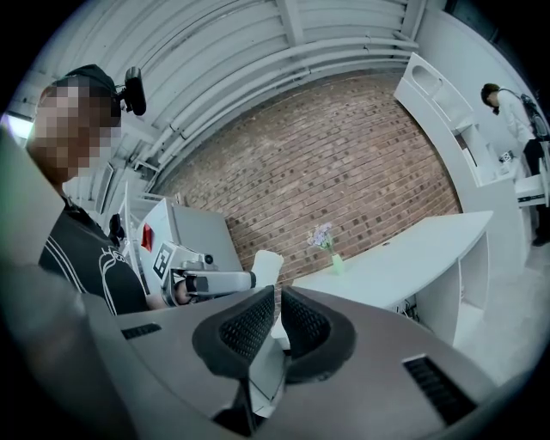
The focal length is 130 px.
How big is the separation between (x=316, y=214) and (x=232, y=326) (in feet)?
3.38

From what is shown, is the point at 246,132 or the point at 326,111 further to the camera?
the point at 246,132

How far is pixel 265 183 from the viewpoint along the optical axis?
1.15 m

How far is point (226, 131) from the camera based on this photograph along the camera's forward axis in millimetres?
1328

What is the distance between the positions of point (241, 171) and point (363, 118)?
1.34 metres

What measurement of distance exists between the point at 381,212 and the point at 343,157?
0.56m

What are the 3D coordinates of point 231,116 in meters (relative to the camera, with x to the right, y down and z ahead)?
(-0.546, -1.279, 1.314)

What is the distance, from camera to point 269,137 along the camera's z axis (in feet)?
3.83

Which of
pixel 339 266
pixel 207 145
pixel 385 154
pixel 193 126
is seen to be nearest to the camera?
pixel 339 266

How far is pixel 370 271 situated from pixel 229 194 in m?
1.29

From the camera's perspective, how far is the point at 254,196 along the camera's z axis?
1169 mm

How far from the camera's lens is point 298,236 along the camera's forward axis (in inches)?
41.22

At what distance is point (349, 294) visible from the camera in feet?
1.62

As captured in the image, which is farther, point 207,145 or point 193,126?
point 207,145

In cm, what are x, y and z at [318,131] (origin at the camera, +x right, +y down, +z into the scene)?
(40.2, -82.7, 104.4)

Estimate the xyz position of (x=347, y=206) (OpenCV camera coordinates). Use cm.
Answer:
(57.6, -10.0, 95.3)

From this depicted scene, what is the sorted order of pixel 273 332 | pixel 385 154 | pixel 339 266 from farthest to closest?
pixel 385 154 > pixel 339 266 > pixel 273 332

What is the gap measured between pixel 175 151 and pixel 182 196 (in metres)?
0.59

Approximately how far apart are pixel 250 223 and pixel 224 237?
260mm

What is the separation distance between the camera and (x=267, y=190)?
1.14 metres

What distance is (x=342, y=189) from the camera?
0.97m

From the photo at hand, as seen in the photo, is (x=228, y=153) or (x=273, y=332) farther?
(x=228, y=153)

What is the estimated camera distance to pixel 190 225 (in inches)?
29.31
